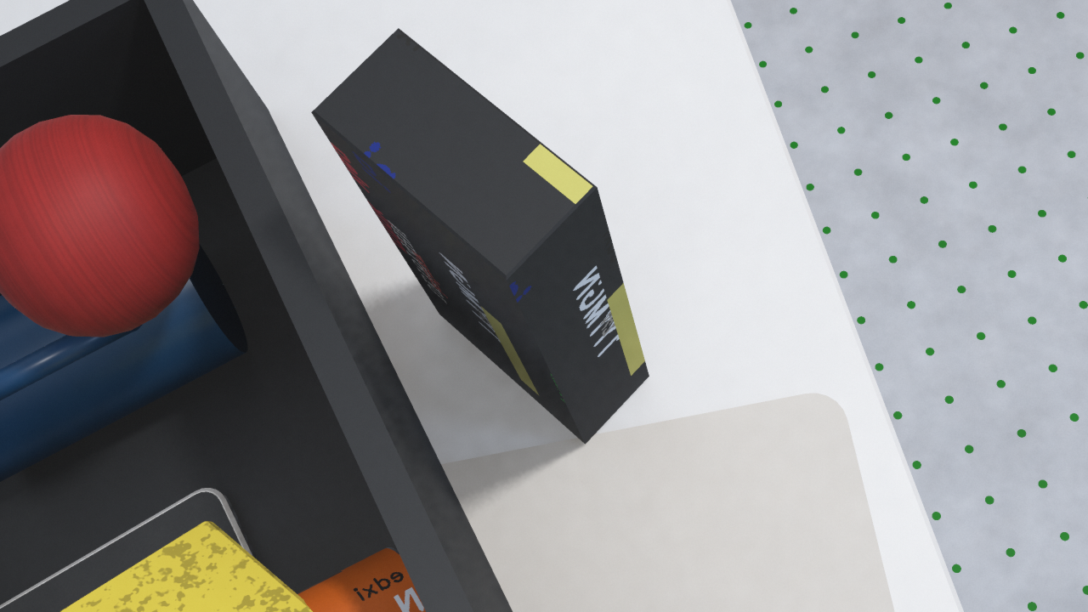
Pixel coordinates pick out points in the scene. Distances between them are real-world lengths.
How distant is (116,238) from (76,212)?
0.015 metres

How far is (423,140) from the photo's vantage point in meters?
0.419

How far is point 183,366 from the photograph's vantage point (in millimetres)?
556

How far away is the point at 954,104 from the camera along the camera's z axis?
135.0cm

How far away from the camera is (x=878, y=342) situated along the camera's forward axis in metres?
1.279

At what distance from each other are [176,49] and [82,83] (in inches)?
2.34

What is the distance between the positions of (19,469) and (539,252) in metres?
0.274

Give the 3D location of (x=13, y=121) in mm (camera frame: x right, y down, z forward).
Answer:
(-205, -71, 551)

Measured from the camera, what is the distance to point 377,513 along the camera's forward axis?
0.563 m

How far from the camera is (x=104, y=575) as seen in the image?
562 mm

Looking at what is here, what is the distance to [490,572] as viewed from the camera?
1.770ft

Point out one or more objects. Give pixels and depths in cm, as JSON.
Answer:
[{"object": "box", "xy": [491, 230], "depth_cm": 40.6}]

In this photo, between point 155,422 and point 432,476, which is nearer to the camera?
point 432,476

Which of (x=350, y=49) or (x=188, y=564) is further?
(x=350, y=49)

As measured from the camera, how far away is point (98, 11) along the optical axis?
52.5cm

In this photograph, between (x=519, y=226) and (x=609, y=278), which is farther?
(x=609, y=278)

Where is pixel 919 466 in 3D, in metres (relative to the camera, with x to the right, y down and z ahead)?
(0.325, 0.139, 1.235)

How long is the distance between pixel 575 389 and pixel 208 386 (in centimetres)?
17.3
